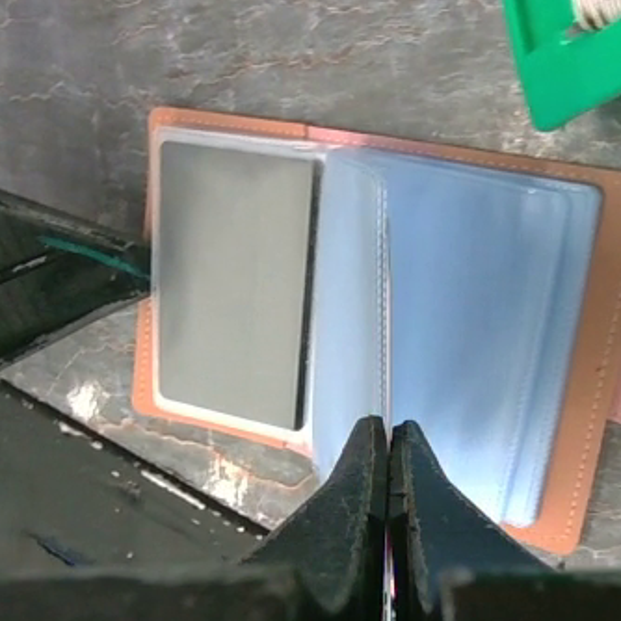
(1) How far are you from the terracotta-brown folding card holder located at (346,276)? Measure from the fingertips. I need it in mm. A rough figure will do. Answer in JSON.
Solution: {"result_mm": 74}
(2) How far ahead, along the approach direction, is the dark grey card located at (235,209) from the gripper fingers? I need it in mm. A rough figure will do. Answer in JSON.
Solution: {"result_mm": 95}
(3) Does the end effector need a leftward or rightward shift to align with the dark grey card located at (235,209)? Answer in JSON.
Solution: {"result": "left"}
